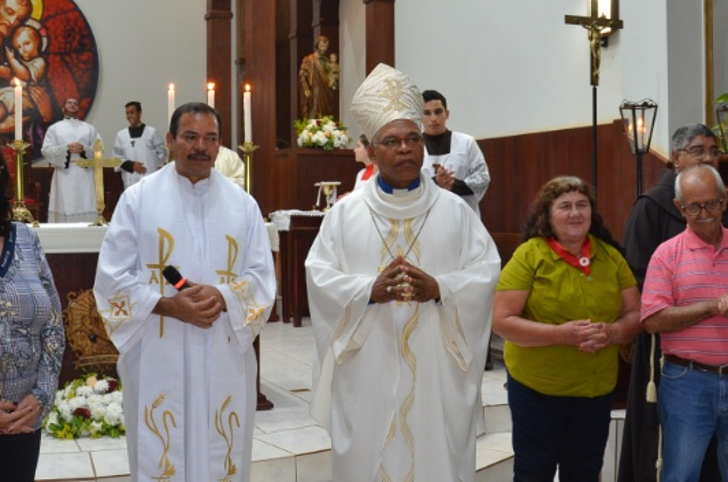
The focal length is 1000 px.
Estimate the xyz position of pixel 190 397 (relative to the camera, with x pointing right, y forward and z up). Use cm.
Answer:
(-62, 358, -56)

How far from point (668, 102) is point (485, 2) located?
2412mm

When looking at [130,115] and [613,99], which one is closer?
[613,99]

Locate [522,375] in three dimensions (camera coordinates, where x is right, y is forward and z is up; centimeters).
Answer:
(60, 387, -51)

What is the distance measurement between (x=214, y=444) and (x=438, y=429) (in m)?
0.80

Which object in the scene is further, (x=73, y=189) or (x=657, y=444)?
(x=73, y=189)

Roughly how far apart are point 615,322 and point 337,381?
3.54 ft

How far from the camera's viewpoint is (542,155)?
7286mm

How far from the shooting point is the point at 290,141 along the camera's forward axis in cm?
1266

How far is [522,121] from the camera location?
7.59m

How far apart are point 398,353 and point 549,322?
2.11 ft

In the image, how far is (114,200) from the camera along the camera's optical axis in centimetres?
1248

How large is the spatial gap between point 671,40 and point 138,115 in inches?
249

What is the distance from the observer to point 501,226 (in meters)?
7.95

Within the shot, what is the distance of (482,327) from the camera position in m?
3.60

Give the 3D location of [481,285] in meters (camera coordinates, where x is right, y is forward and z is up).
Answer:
(0.41, 3.54, -0.16)

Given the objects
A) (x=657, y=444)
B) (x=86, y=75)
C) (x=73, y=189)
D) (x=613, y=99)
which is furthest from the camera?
(x=86, y=75)

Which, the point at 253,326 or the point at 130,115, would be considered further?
the point at 130,115

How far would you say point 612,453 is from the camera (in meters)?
5.19

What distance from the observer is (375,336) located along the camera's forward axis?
11.5ft

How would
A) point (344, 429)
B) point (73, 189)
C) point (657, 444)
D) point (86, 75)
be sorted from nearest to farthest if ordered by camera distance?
point (344, 429) < point (657, 444) < point (73, 189) < point (86, 75)

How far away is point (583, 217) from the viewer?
3.74 m

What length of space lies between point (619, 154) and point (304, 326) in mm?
3359
